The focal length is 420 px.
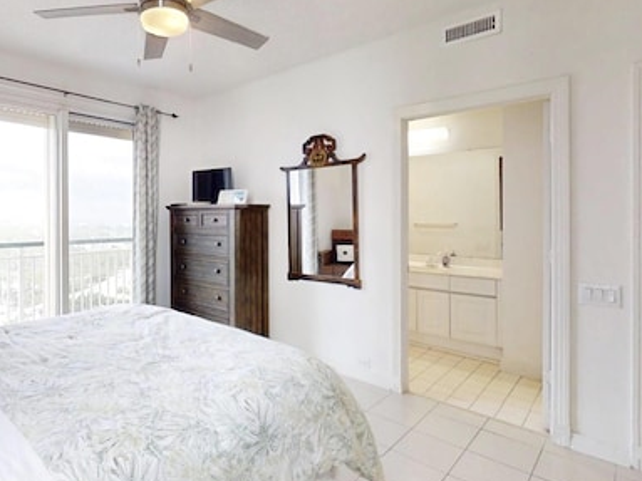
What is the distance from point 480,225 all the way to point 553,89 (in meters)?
2.02

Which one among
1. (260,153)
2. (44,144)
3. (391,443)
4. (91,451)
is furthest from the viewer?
(260,153)

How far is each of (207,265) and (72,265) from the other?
4.07 ft

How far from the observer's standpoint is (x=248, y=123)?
163 inches

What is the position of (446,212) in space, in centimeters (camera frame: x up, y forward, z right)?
(31, 472, 124)

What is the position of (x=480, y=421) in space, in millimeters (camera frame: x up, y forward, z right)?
(-1166, 3082, 983)

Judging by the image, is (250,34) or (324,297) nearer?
(250,34)

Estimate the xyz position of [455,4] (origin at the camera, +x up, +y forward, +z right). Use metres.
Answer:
(1.51, 2.82, 0.82)

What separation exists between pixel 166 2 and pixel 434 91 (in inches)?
79.1

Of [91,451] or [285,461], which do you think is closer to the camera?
[91,451]

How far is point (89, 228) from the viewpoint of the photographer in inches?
143

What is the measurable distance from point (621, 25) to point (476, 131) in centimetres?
189

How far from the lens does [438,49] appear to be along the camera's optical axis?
120 inches

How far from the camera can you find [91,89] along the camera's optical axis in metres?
3.49

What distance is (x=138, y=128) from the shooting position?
384 centimetres

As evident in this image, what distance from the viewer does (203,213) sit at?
3.86 meters

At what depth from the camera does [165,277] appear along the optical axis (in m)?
4.27

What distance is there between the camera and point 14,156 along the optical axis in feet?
10.1

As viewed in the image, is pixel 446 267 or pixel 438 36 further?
pixel 446 267

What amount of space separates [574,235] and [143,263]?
3342 mm

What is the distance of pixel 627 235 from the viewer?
102 inches

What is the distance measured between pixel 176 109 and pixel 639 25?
3.66 metres

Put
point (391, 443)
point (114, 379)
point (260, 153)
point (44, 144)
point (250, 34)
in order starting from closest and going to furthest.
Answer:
point (114, 379)
point (250, 34)
point (391, 443)
point (44, 144)
point (260, 153)
